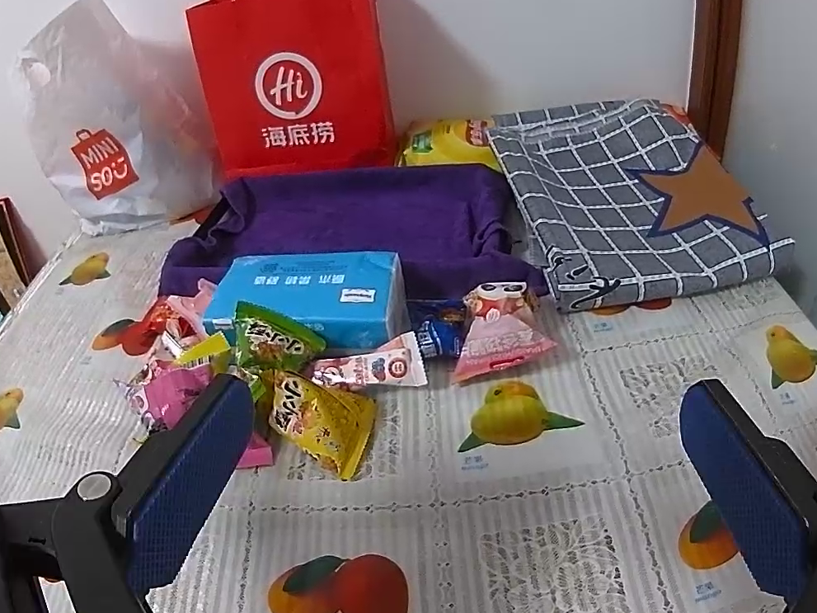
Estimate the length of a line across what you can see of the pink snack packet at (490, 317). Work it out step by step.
Physical size ≈ 6.5 cm
Opposite edges: (480, 285), (506, 368)
Apparent size = √((506 - 480)² + (368 - 285)²) = 87 px
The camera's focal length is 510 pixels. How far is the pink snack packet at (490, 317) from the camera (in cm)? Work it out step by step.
Distance = focal length × physical size / apparent size = 510 × 6.5 / 87 = 38.1 cm
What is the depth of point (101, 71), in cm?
46.8
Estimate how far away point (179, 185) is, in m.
0.59
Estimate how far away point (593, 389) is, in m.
0.36
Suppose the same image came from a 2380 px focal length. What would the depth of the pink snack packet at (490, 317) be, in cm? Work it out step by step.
Distance = focal length × physical size / apparent size = 2380 × 6.5 / 87 = 177.8 cm
